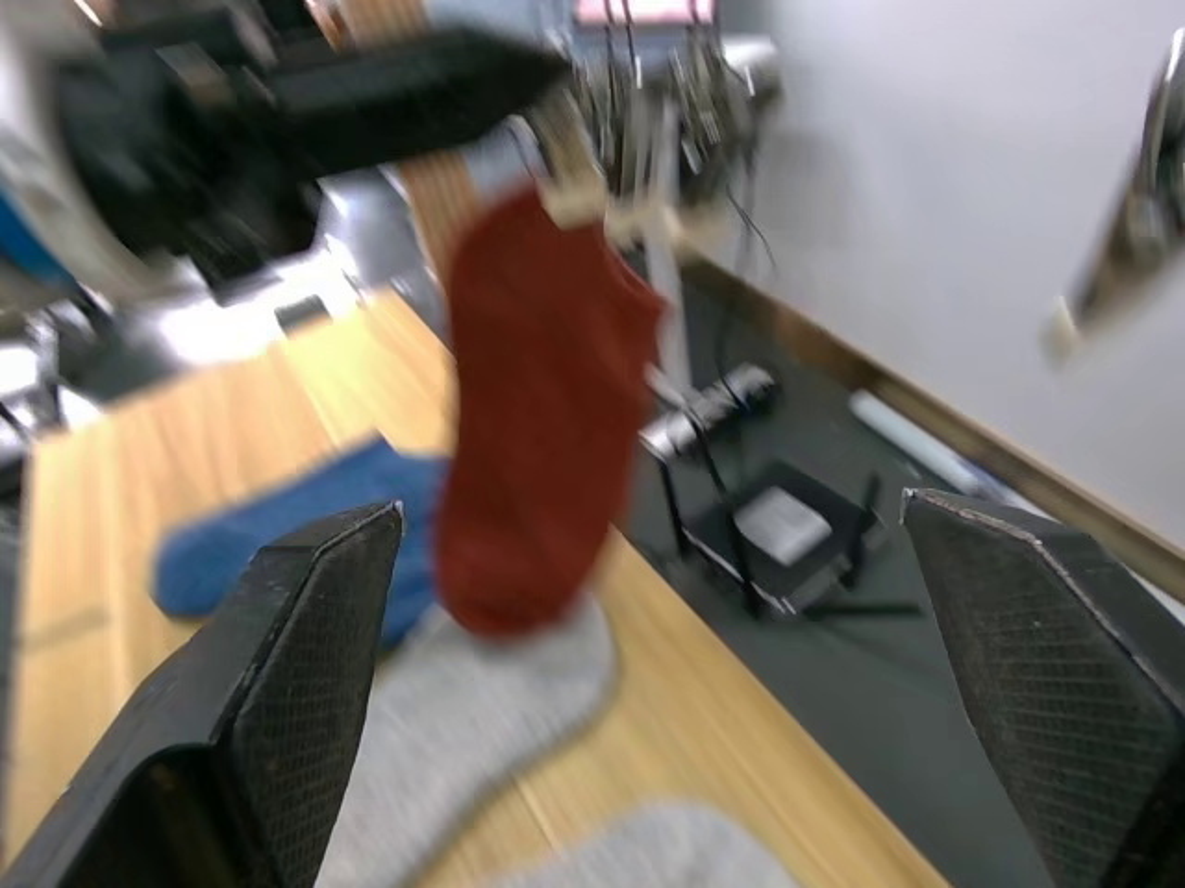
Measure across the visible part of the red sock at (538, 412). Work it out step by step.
Physical size ≈ 7.3 cm
Edge pixels: (460, 410), (645, 417)
Size in pixels = √((645 - 460)² + (417 - 410)²) = 185 px
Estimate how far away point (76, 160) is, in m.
0.150
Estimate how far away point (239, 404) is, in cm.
55.7
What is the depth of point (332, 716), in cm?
7.7
